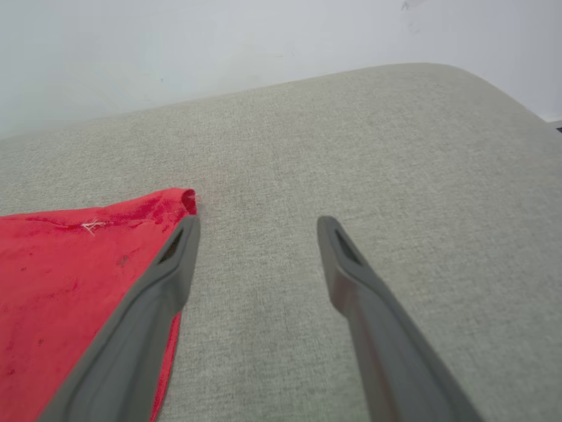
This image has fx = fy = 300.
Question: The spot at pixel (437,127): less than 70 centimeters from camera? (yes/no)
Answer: yes

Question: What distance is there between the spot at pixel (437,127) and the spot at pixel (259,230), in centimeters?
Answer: roughly 18.7 centimeters

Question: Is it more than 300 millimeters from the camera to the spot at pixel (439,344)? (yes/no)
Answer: no

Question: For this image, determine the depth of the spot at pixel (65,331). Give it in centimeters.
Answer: roughly 15.6 centimeters

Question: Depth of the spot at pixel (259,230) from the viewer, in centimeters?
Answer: roughly 19.8 centimeters

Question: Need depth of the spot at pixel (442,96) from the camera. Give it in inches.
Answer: roughly 12.2 inches

